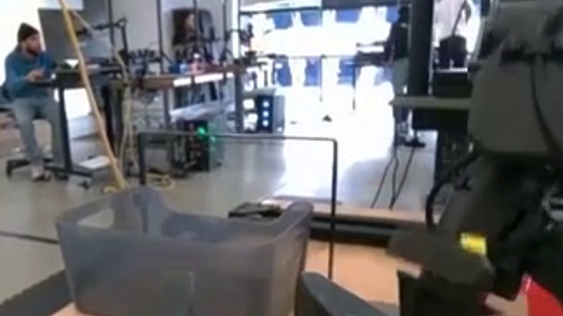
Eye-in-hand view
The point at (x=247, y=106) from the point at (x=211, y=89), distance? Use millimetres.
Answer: 371 millimetres
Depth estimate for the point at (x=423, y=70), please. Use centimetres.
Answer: 128.0 centimetres
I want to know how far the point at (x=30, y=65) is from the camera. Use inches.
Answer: 182.6 inches
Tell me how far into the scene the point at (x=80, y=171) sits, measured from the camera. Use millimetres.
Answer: 4689 millimetres
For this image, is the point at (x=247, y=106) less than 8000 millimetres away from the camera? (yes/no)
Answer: yes
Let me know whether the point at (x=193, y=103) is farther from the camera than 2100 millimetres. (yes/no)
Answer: yes
